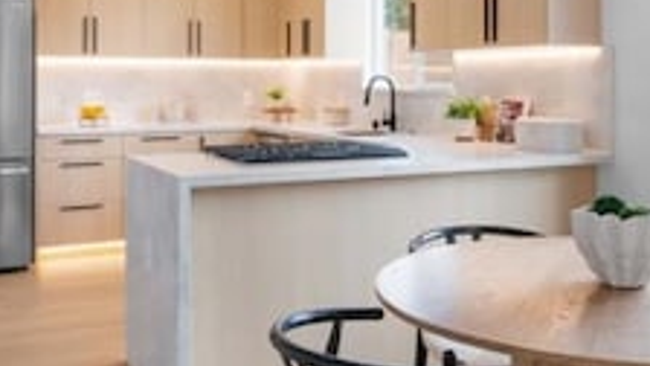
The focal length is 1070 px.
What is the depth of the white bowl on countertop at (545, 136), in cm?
503.9
